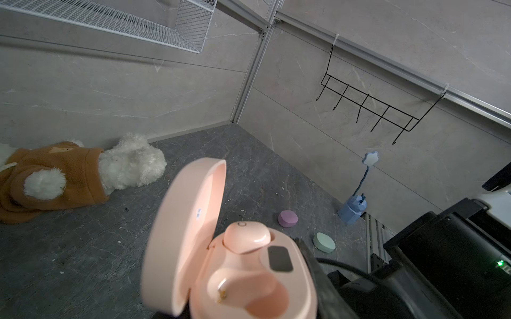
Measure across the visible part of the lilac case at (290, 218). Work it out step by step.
Physical size ≈ 6.3 cm
Edges: (277, 218), (298, 218)
Size in pixels = 298 - 277 = 21 px
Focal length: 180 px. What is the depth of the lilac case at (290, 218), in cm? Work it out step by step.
Depth = focal length * physical size / size in pixels = 180 * 6.3 / 21 = 54.0 cm
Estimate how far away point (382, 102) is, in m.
0.64
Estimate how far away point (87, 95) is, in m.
0.39
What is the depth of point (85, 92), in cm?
38.5
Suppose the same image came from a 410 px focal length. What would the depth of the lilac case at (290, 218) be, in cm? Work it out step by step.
Depth = focal length * physical size / size in pixels = 410 * 6.3 / 21 = 123.0 cm
